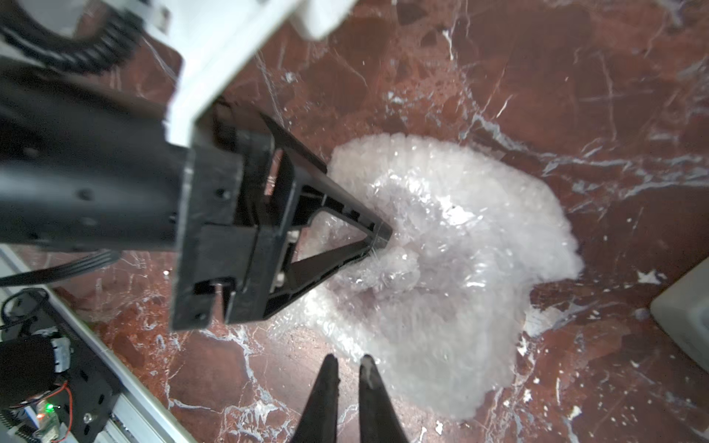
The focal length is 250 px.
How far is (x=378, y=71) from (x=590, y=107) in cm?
17.0

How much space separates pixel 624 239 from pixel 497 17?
0.19 metres

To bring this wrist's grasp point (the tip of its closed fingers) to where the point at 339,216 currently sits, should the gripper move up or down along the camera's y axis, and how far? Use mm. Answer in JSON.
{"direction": "up", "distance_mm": 53}

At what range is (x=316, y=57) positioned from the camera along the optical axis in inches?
9.99

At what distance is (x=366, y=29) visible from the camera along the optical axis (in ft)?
0.80

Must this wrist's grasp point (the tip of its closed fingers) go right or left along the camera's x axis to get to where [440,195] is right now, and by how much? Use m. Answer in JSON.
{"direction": "right", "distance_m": 0.045}

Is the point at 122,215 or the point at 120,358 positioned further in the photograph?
the point at 120,358

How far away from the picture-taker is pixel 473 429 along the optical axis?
18.5 centimetres

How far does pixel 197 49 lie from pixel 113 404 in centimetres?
36.1

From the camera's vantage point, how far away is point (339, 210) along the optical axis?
0.10 m

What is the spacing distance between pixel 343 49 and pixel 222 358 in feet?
1.01

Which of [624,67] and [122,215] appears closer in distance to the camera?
[122,215]

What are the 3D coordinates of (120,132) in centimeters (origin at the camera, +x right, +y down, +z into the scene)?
(-7.3, -2.7, 8.0)

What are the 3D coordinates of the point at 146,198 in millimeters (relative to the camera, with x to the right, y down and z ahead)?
(-67, -8, 84)

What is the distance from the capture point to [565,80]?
7.64 inches

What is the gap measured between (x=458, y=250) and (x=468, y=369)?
0.05 m

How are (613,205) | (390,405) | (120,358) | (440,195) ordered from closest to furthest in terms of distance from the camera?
(390,405)
(440,195)
(613,205)
(120,358)

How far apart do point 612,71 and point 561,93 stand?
0.04m

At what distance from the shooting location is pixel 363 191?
135 millimetres

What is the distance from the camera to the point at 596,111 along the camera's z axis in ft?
0.61

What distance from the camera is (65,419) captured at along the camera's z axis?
0.27 m

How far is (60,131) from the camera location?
72mm

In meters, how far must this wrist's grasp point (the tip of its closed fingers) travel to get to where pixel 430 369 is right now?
0.04

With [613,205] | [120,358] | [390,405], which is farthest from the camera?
[120,358]

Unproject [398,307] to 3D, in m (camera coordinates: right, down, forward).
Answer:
(0.027, 0.041, 0.129)

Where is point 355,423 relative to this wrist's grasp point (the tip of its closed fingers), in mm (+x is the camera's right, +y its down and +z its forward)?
(8, 104, 111)

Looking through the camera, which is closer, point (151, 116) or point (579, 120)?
point (151, 116)
